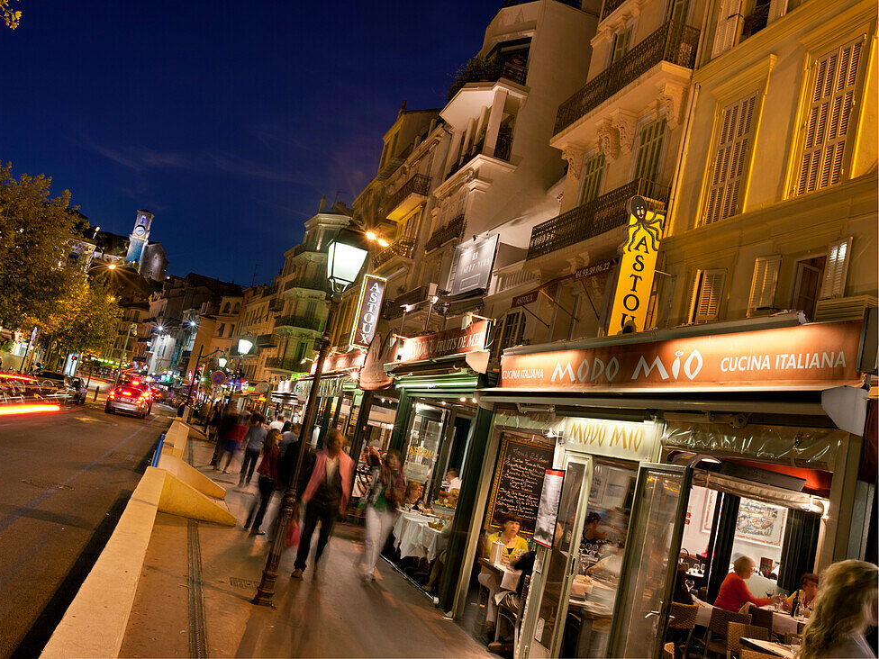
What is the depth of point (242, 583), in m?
8.711
